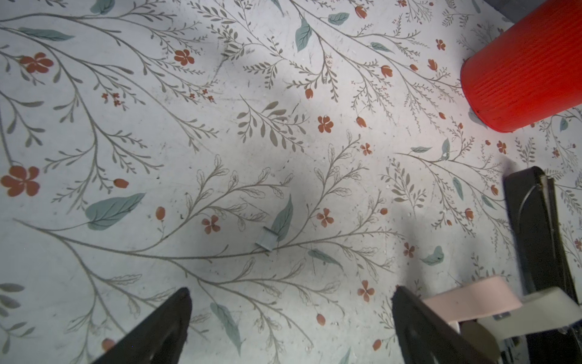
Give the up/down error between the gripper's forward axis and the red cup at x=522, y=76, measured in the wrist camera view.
0.084 m up.

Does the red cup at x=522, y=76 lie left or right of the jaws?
Right.

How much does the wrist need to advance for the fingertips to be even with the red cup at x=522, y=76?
0.167 m.

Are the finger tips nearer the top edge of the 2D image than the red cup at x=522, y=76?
No.

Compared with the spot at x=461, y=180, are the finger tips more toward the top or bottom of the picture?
Bottom.

